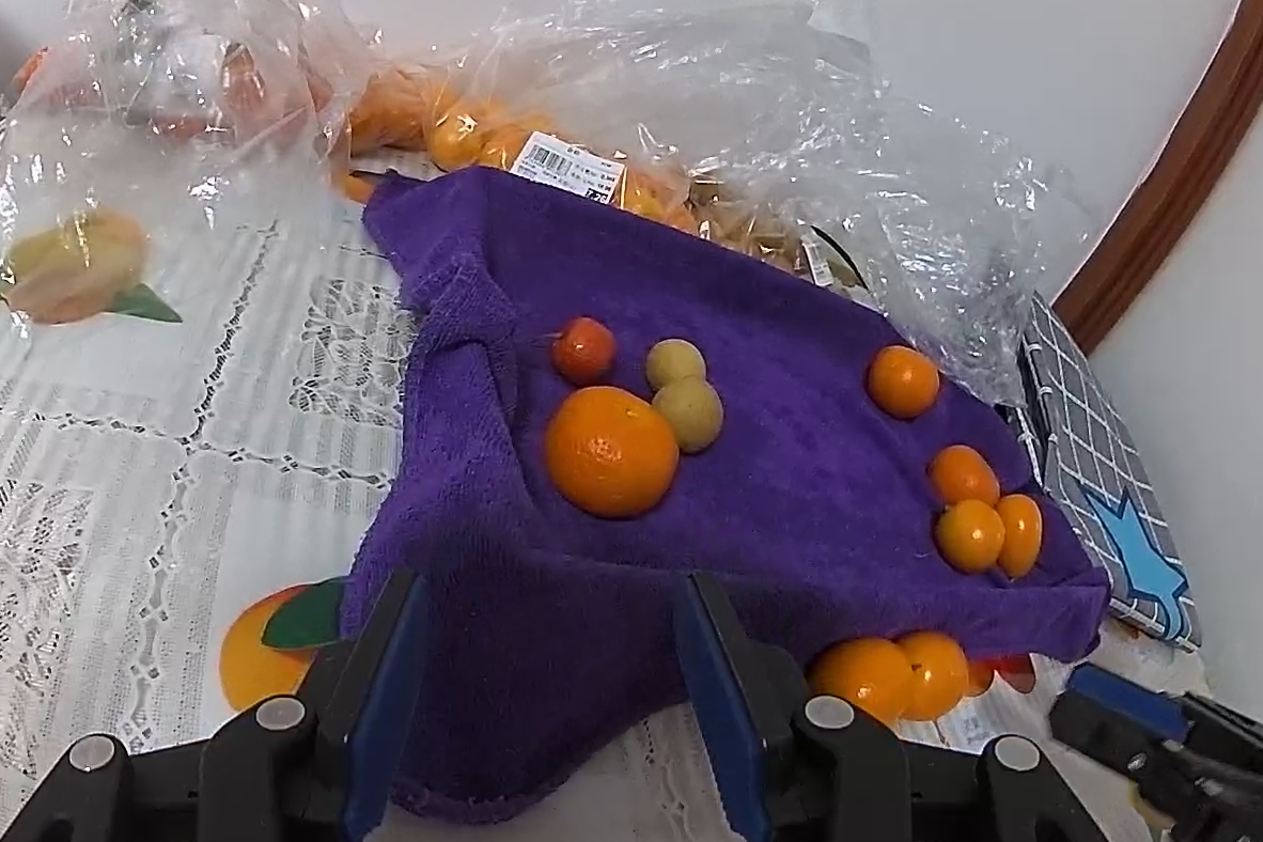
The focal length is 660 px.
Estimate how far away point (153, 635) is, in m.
0.120
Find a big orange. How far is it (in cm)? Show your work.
Position in the image: (608, 442)
Edge pixels: (552, 421), (669, 487)
Span in pixels = √((669 − 552)² + (487 − 421)²) = 134 px
Actual span ≈ 4.0 cm
Distance from the camera = focal length × actual span / span in pixels = 660 × 4.0 / 134 = 19.7 cm
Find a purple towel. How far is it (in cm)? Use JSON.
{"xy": [810, 505], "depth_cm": 24.7}
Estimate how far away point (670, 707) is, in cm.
16.4
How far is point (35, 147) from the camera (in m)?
0.164
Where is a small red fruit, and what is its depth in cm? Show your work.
Position in the image: (585, 351)
Edge pixels: (564, 378), (605, 326)
Span in pixels = √((605 − 564)² + (378 − 326)²) = 66 px
Actual span ≈ 2.4 cm
Distance from the camera = focal length × actual span / span in pixels = 660 × 2.4 / 66 = 24.0 cm
